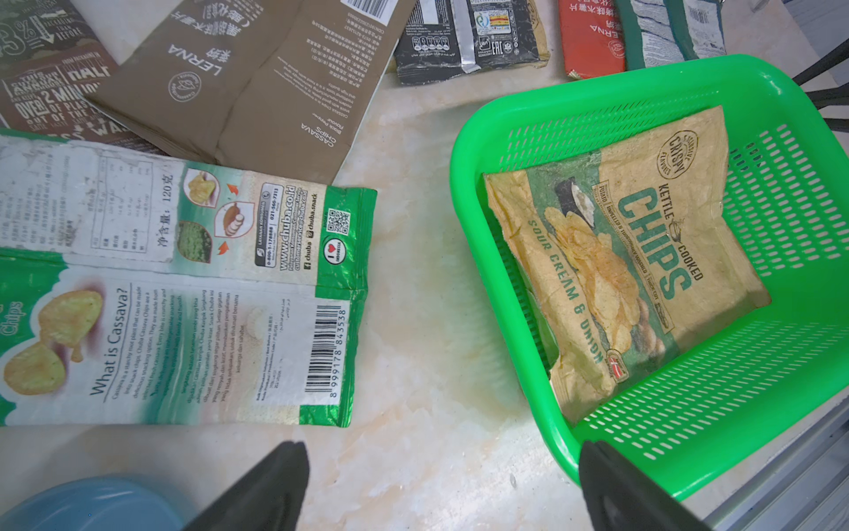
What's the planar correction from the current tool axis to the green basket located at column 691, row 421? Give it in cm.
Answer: 18.3 centimeters to the right / 9.2 centimeters down
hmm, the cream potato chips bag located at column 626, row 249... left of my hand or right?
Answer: right
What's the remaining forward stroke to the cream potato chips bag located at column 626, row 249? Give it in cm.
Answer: about 20.1 centimeters
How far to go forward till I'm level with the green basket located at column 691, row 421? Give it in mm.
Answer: about 82 millimeters
